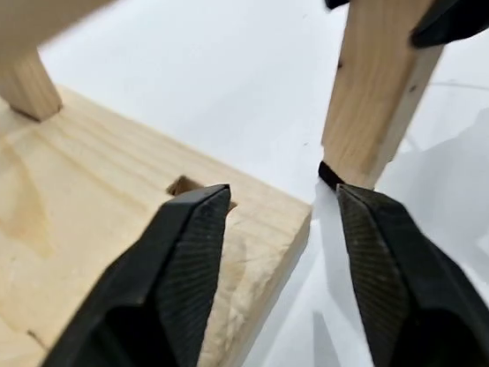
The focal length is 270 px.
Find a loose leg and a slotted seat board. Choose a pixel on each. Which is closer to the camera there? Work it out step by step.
Loose leg: pixel (381, 76), depth ~ 10.8 cm
Slotted seat board: pixel (71, 182), depth ~ 14.2 cm
Comparison: 10.8 < 14.2
Answer: loose leg
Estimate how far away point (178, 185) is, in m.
0.146
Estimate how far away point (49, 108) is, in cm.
17.2
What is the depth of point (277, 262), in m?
0.114
